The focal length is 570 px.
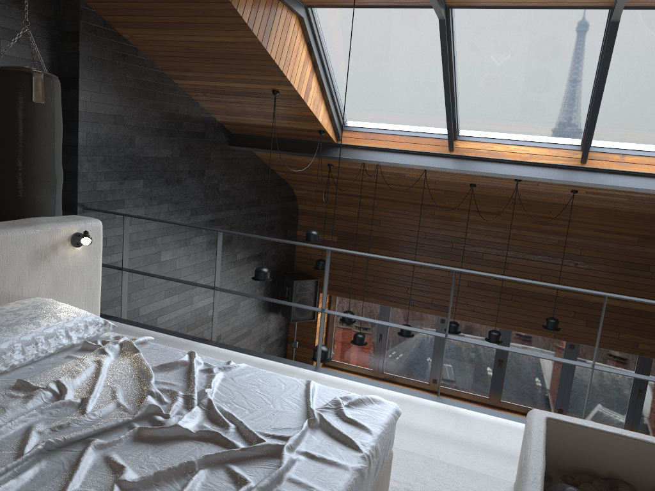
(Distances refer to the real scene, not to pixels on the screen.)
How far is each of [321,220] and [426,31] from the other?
4.36 m

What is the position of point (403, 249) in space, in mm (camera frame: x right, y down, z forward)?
(1166, 72, 8655)

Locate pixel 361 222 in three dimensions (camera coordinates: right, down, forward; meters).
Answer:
(0.53, -0.34, 8.85)

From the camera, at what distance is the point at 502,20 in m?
4.81

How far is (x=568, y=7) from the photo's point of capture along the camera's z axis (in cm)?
442

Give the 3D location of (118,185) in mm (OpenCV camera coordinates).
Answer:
(-1957, -554, 5299)

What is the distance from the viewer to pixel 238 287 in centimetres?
774

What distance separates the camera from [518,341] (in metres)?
8.67

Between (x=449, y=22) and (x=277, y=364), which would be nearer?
(x=277, y=364)

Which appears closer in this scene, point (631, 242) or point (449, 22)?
point (449, 22)

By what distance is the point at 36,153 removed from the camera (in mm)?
3677

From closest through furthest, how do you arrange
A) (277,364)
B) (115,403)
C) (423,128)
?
(115,403) → (277,364) → (423,128)

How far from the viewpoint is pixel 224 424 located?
2053 millimetres

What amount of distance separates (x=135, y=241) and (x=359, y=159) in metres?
2.56

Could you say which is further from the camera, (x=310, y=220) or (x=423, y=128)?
(x=310, y=220)

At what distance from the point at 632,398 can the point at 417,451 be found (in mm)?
6373

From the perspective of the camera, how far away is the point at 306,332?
948cm

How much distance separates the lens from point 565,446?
97.3 inches

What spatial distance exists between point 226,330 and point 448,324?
4.36 m

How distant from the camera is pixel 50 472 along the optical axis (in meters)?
1.70

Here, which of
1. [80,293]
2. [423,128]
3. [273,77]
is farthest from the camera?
[423,128]

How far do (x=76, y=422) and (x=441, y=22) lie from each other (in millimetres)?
4152

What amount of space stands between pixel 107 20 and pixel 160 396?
3.85 m
